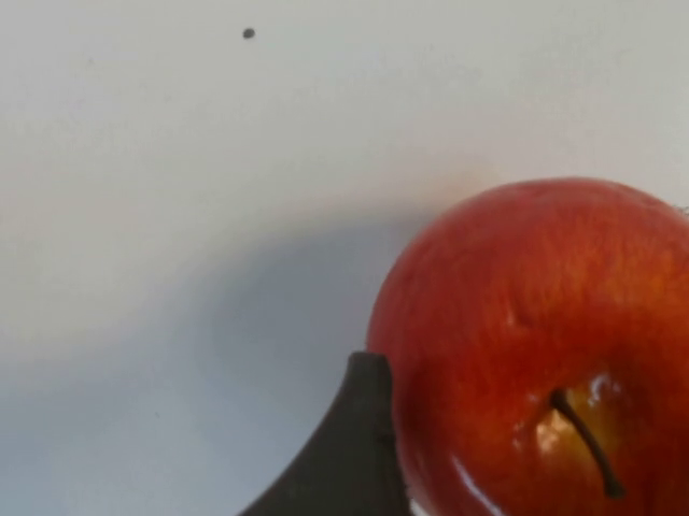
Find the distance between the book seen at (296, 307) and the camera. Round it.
The camera can't see the book from here.
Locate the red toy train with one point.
I can't tell, because I don't see any red toy train.
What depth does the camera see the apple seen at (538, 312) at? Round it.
It's 4 in away.
